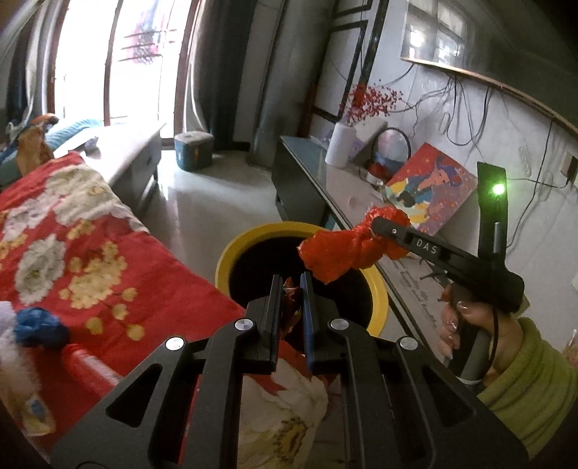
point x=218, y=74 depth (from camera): 136 cm
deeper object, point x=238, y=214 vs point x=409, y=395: Point x=238, y=214
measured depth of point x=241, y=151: 201 cm
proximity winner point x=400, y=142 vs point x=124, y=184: Point x=124, y=184
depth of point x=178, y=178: 146 cm
